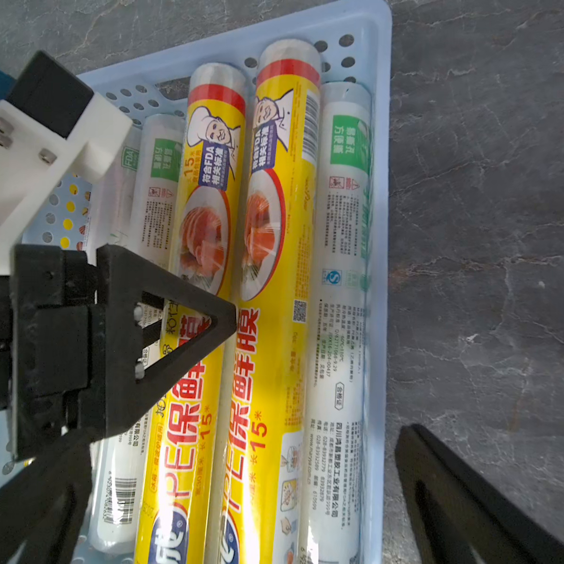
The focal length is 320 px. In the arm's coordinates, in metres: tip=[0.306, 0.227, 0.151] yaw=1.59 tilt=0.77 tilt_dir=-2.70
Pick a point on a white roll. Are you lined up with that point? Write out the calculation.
White roll: pixel (334, 363)
Going straight down, the gripper lands at: (294, 414)
Error right in the picture ≈ 0.018 m
Error up in the picture ≈ 0.023 m
Picture right, in the arm's axes = (cos(yaw), sin(yaw)) = (cos(1.59), sin(1.59)) = (-0.019, 1.000)
Picture up, in the arm's axes = (-sin(yaw), cos(yaw)) = (-1.000, -0.019)
Move = error right * picture right + error up * picture up = 0.018 * (-0.019, 1.000) + 0.023 * (-1.000, -0.019) = (-0.023, 0.018) m
Goal = tip + move = (0.306, 0.227) + (-0.023, 0.018) = (0.283, 0.245) m
Length of the move = sqrt((-0.023)^2 + 0.018^2) = 0.029 m
Lined up (within 0.02 m)? 0.029 >= 0.02, so no
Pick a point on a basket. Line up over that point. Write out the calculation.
Basket: pixel (347, 28)
Going straight down, the gripper lands at: (294, 414)
Error right in the picture ≈ 0.038 m
Error up in the picture ≈ 0.193 m
Picture right, in the arm's axes = (cos(yaw), sin(yaw)) = (cos(1.59), sin(1.59)) = (-0.019, 1.000)
Picture up, in the arm's axes = (-sin(yaw), cos(yaw)) = (-1.000, -0.019)
Move = error right * picture right + error up * picture up = 0.038 * (-0.019, 1.000) + 0.193 * (-1.000, -0.019) = (-0.194, 0.034) m
Goal = tip + move = (0.306, 0.227) + (-0.194, 0.034) = (0.112, 0.261) m
Length of the move = sqrt((-0.194)^2 + 0.034^2) = 0.197 m
Lined up already (within 0.02 m)? 0.197 >= 0.02, so no
